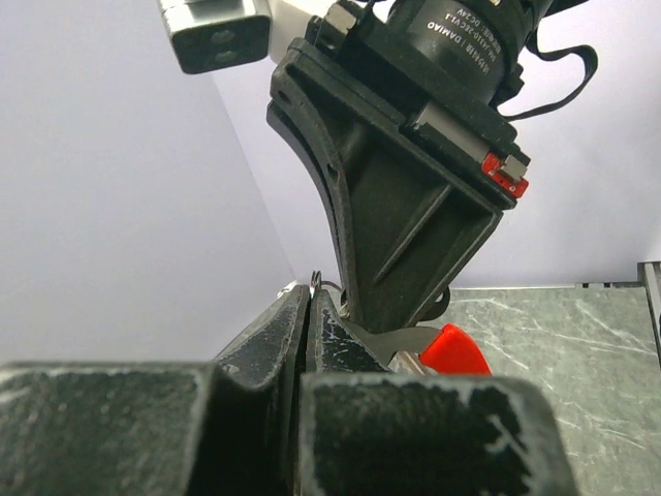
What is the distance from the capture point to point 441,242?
0.526 feet

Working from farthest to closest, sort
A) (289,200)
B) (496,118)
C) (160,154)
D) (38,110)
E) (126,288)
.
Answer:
(289,200), (160,154), (126,288), (38,110), (496,118)

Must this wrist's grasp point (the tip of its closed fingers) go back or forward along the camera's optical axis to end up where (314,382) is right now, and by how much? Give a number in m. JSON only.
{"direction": "back", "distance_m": 0.116}

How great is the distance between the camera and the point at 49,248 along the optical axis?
59.8 cm

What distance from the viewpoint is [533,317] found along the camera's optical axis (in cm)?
60.9

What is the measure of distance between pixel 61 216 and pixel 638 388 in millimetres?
801

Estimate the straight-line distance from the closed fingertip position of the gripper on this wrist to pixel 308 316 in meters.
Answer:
0.036

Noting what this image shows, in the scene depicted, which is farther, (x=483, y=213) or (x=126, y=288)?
(x=126, y=288)

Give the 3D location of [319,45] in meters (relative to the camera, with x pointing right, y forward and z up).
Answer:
(-0.003, 0.136, 0.069)

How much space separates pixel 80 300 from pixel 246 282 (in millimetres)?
349

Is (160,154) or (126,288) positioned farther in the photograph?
(160,154)

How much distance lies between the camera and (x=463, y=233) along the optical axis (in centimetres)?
15.9

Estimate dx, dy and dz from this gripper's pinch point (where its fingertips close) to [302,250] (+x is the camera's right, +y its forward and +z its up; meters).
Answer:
(-0.067, 0.828, 0.020)

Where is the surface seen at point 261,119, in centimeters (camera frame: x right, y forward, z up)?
(-14.2, 84.5, 27.5)

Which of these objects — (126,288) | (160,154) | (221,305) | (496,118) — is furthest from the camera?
(221,305)

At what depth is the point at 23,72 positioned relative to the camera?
577 mm

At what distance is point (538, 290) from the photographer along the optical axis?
0.664m

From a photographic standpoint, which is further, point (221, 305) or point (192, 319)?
point (221, 305)

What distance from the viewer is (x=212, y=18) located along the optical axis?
0.506ft

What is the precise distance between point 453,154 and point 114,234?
0.670 m

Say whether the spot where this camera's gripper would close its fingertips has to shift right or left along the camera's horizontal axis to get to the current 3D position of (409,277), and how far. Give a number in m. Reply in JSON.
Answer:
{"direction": "right", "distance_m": 0.030}

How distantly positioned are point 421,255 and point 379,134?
0.050 meters

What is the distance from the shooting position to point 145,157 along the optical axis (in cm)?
72.5

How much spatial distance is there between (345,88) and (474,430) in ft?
0.424

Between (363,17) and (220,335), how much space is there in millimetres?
800

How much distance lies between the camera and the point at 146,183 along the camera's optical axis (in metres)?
0.726

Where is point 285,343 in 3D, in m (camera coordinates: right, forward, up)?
(-0.010, 0.091, -0.021)
